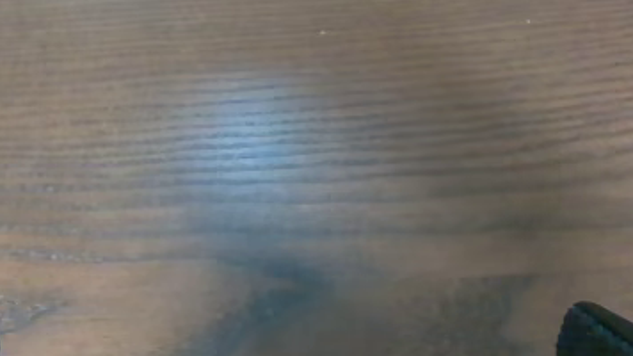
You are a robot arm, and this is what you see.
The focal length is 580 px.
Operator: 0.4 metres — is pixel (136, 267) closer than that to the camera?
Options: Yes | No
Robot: Yes
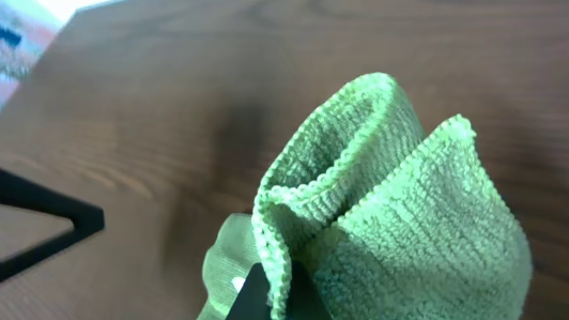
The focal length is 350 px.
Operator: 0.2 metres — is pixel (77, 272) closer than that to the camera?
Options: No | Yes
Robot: No
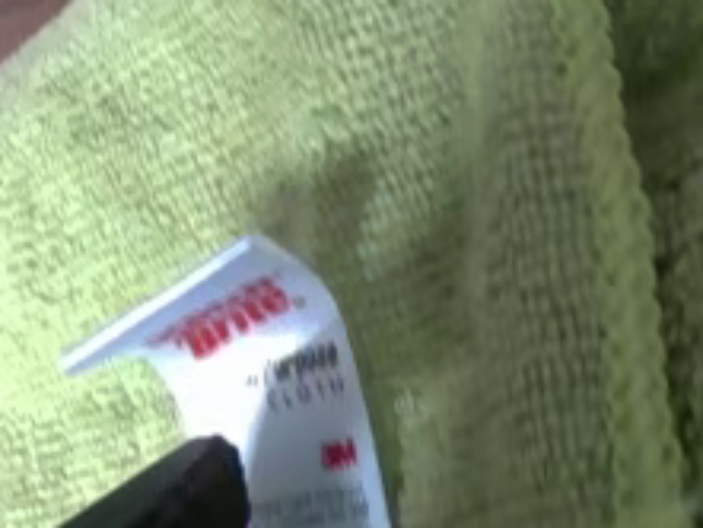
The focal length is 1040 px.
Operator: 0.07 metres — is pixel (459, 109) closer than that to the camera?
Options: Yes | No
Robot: No
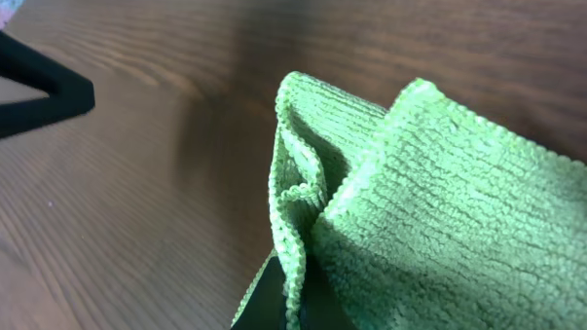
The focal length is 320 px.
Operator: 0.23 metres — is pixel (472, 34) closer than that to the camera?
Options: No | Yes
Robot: Yes
